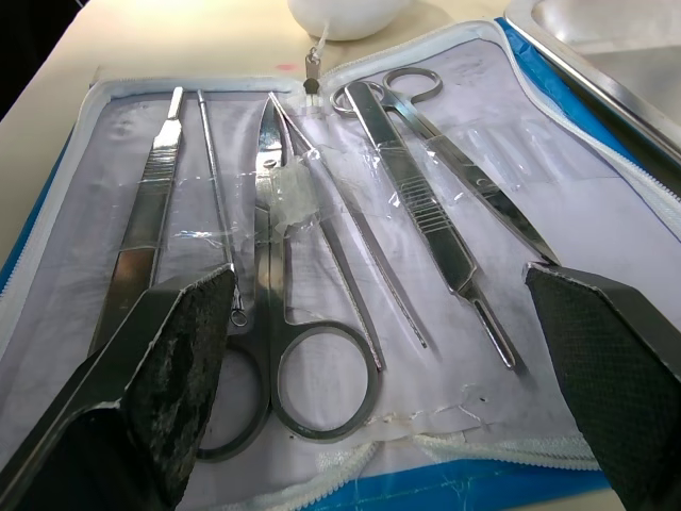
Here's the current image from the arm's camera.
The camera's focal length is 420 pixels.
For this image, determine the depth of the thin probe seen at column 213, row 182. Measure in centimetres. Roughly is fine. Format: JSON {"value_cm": 13}
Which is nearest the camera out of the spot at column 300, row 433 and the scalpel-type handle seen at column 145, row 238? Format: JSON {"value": "spot at column 300, row 433"}
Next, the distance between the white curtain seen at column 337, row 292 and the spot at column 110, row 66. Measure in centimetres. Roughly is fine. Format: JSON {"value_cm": null}
